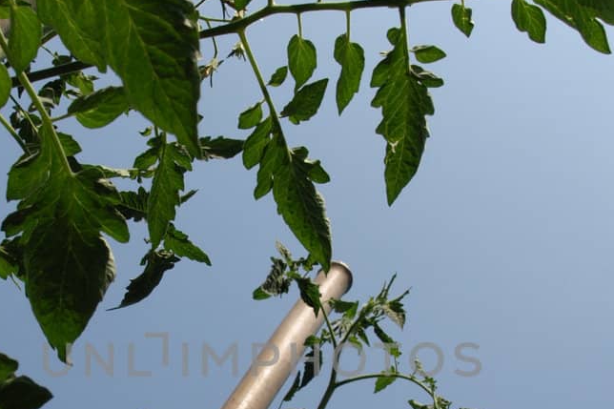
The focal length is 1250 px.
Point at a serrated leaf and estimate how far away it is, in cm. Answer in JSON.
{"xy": [64, 237], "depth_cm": 38.8}
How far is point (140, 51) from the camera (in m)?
0.303
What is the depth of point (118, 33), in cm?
30.3
